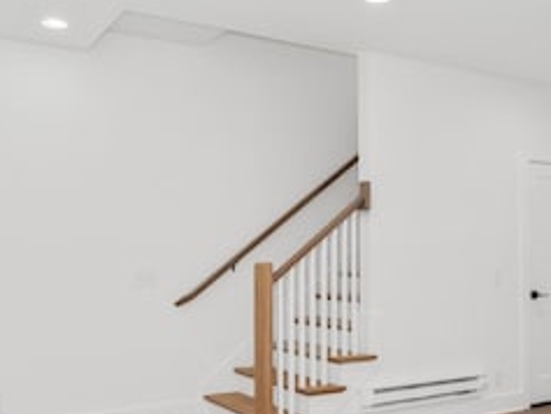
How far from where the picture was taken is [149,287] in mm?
5213

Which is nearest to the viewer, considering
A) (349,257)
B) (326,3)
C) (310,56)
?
(326,3)

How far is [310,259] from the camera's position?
191 inches

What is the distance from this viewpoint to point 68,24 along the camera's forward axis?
4.58m

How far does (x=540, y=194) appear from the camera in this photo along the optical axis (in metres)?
5.84

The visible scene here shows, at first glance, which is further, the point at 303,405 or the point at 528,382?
the point at 528,382

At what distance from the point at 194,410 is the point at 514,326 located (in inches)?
108

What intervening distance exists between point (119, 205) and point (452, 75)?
9.10 feet

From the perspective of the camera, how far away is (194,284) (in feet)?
17.6

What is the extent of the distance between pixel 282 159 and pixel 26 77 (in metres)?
2.07

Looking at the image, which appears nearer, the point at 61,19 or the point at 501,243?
the point at 61,19

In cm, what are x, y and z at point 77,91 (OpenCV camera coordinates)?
(-142, -81, 511)

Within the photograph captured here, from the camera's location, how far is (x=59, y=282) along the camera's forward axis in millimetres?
4909

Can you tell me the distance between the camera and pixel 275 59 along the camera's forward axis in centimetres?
590

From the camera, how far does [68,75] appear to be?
200 inches

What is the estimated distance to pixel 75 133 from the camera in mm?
5063

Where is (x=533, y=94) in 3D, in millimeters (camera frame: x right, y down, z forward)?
(2238, -952, 5872)

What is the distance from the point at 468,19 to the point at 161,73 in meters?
2.34

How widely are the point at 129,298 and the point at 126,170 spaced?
963 mm

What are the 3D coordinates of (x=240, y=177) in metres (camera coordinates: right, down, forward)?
(-0.28, -0.22, 5.65)

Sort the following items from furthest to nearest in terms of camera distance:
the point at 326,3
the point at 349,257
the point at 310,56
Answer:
the point at 310,56 → the point at 349,257 → the point at 326,3

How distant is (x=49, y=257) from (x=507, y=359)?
12.1ft
